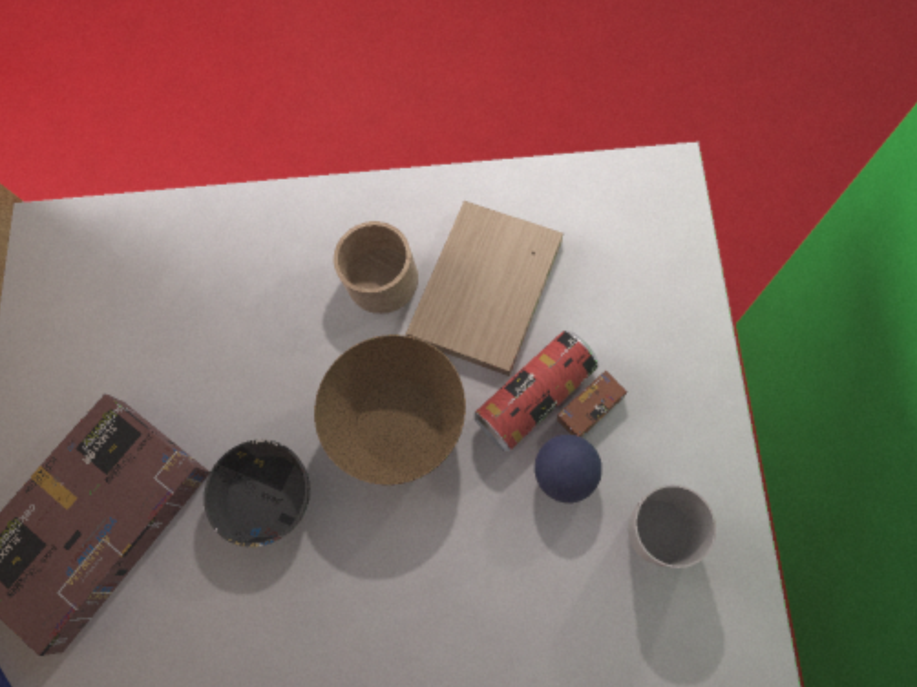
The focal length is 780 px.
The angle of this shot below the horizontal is 72 deg.
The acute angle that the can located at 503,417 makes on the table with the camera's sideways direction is 42 deg.
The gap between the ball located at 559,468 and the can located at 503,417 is 0.8 inches.
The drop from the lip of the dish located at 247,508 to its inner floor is 1.4 inches.
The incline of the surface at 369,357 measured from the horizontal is 71 deg.
